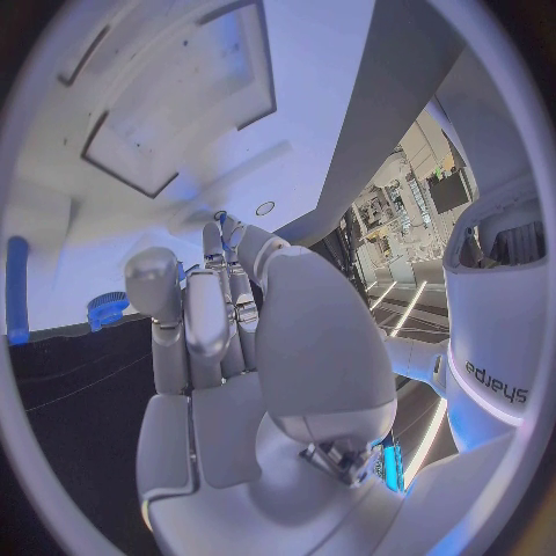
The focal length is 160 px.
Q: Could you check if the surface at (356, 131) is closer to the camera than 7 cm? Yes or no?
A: no
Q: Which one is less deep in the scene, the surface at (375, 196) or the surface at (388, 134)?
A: the surface at (388, 134)
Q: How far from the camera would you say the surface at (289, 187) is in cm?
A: about 15 cm
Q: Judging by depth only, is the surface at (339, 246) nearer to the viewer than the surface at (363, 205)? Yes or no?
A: yes
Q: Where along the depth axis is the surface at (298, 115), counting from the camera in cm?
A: about 8 cm
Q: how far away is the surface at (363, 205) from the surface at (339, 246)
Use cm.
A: about 303 cm
